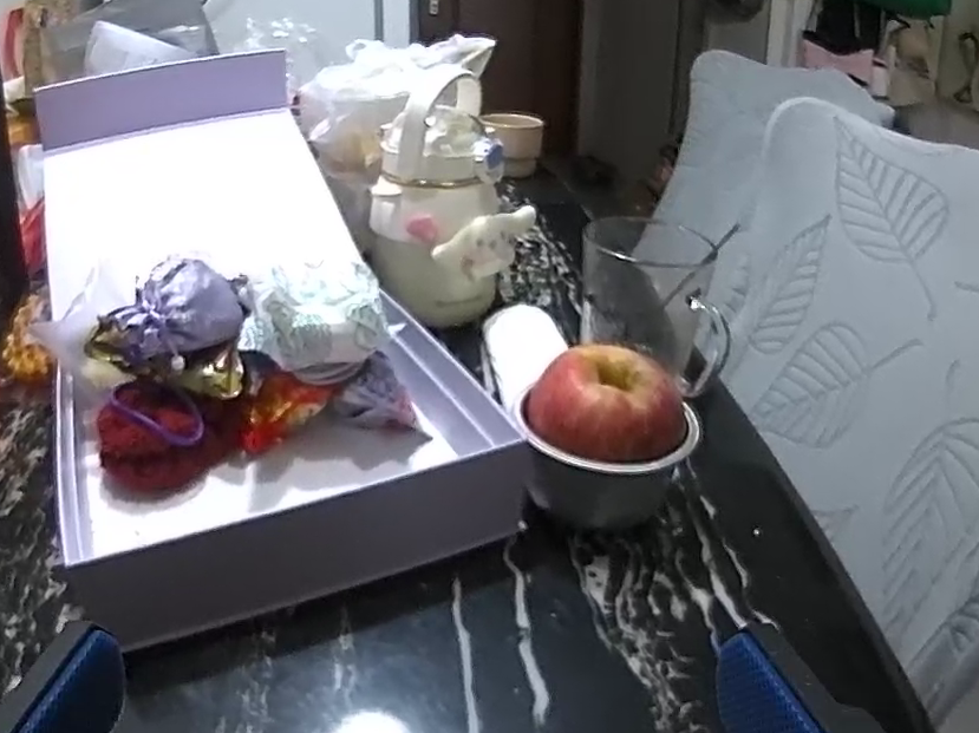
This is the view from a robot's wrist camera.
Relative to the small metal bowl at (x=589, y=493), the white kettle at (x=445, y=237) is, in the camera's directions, 2.5 inches left, 6.4 inches up and 6.2 inches forward.
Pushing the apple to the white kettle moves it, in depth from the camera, farther
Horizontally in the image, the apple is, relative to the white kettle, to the right.
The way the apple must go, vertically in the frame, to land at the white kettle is up.
